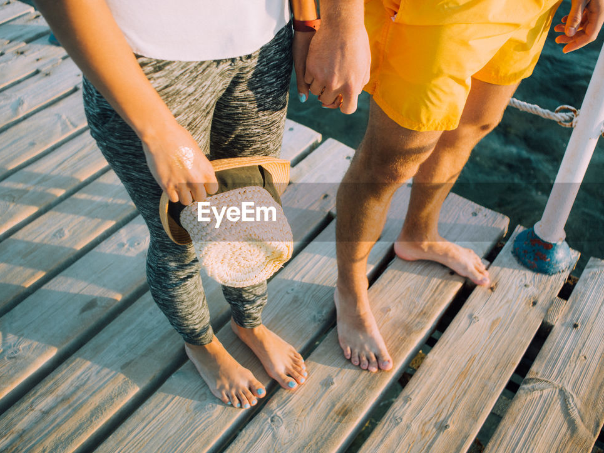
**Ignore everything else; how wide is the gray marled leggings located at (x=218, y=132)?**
Just about 40.1 cm.

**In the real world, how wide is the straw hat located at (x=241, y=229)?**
It's about 29.0 cm across.

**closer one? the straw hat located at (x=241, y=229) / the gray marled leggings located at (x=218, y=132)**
Should be the straw hat.

